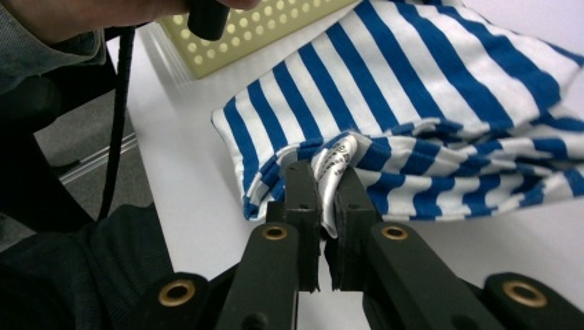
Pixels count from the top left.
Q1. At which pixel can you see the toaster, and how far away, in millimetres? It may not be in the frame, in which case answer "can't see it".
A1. can't see it

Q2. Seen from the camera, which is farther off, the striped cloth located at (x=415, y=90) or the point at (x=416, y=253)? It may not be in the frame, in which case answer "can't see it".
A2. My answer is the striped cloth located at (x=415, y=90).

